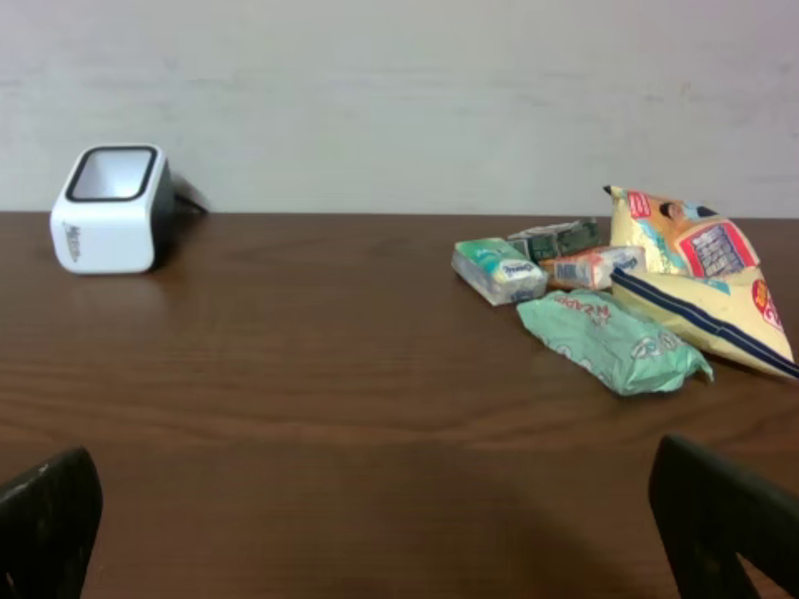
[request] How far forward must the end effector still travel before its fingertips come level with the yellow snack bag at x=716, y=310?
a) 109.2 centimeters b) 24.7 centimeters c) 229.5 centimeters d) 52.0 centimeters
[reply] b) 24.7 centimeters
[request] How far must the arm move sideways so the gripper is aligned with the yellow snack bag at x=716, y=310?
a) 22.9 centimeters to the left b) 22.9 centimeters to the right
[reply] b) 22.9 centimeters to the right
[request] So is the green packet at x=610, y=340 left of the fingers, or right of them?
a) left b) right
[reply] b) right
[request] find the forward offset of the green packet at x=610, y=340 from the fingertips along the tool axis
a) 11.8 centimeters b) 100.4 centimeters c) 24.1 centimeters d) 49.2 centimeters
[reply] c) 24.1 centimeters
